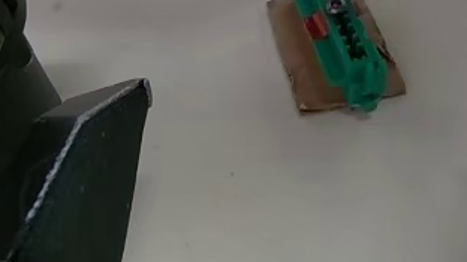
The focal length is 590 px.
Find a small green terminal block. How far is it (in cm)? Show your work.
Location: (353, 63)
Edges: (313, 44), (357, 19)
Span in the image = √((357 - 313)² + (44 - 19)²) = 51 px
Real span ≈ 1.3 cm
Depth = focal length · real span / span in the image = 590 · 1.3 / 51 = 15.0 cm
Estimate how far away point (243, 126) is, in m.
0.146
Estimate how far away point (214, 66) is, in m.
0.159
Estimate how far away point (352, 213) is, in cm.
12.9
